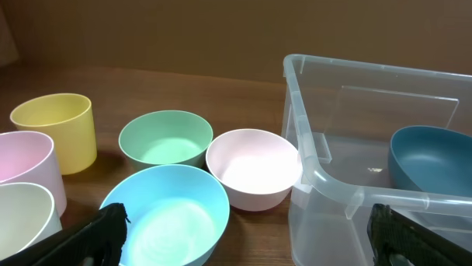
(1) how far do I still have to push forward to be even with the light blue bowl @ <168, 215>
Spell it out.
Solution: five inches
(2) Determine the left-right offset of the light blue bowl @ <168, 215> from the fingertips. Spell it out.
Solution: left: four inches
